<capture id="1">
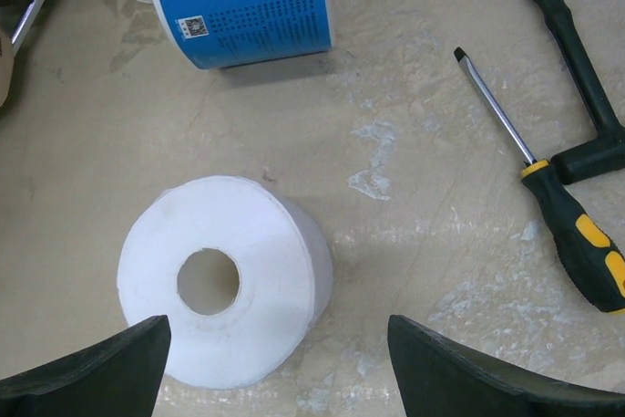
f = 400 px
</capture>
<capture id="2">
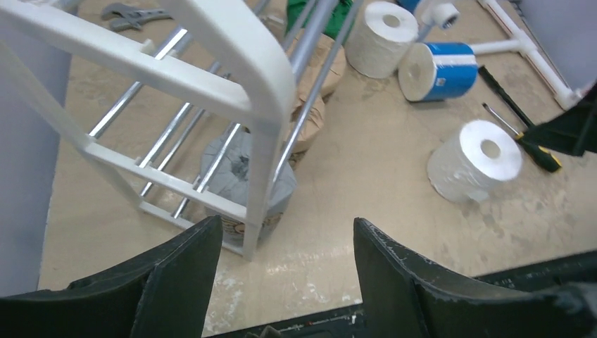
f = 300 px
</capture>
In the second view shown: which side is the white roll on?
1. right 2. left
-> 1.
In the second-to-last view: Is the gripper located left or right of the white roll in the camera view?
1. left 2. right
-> 2.
